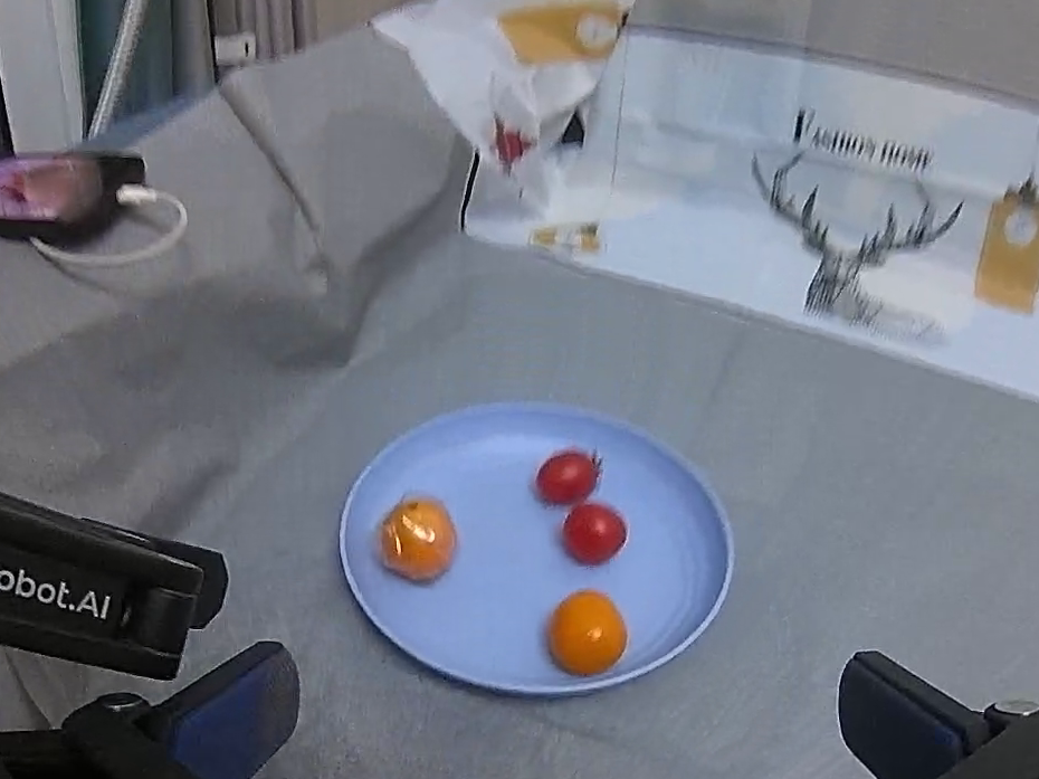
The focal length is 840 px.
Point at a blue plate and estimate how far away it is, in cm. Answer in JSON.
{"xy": [489, 619], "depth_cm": 39.1}
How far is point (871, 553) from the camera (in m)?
0.448
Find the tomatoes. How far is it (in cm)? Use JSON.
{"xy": [568, 476], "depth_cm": 44.1}
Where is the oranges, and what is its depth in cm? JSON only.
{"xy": [419, 538], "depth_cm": 38.7}
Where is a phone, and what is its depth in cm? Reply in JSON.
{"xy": [20, 193], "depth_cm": 35.6}
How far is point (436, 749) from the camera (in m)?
0.339
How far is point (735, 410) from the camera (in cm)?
54.1
